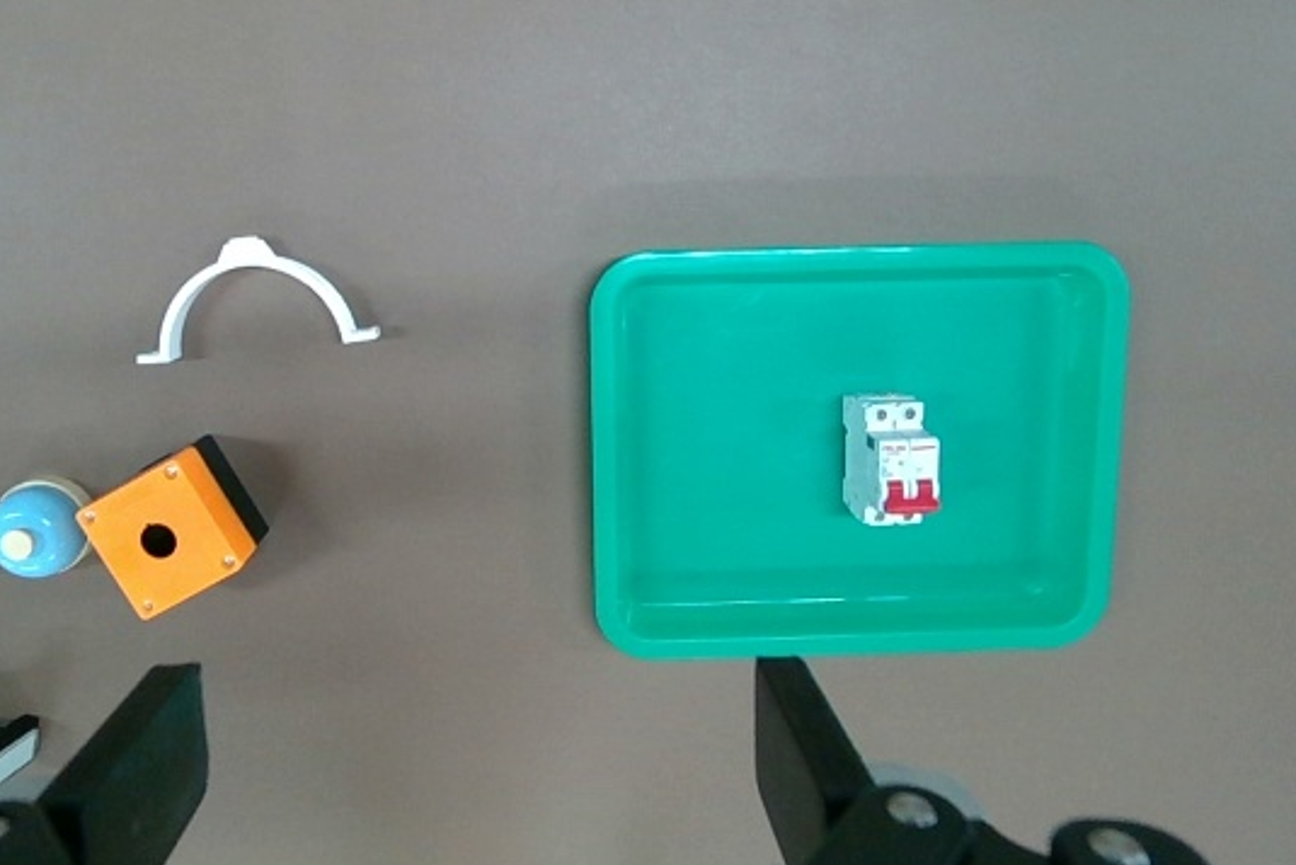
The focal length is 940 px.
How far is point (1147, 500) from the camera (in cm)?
62.0
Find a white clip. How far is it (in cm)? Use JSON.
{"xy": [241, 253], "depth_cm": 57.9}
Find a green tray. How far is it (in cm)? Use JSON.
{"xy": [725, 354], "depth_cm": 60.5}
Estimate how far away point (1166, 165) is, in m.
0.59
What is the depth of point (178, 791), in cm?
13.8
